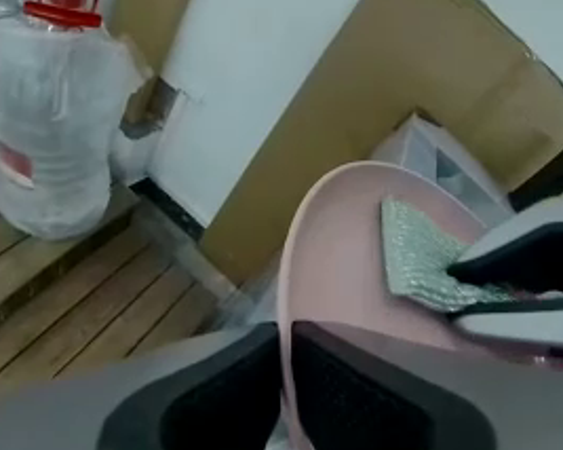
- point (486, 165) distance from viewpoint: 53 cm
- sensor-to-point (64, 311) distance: 68 cm
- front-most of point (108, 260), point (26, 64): point (26, 64)
